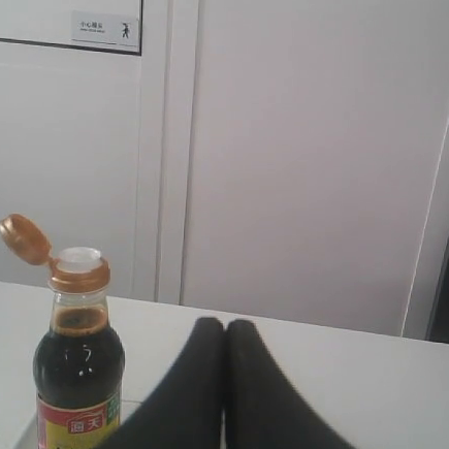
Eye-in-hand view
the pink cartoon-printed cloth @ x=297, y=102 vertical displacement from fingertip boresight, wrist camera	No pink cartoon-printed cloth in view.
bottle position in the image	x=81, y=383
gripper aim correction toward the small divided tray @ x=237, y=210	Small divided tray not visible.
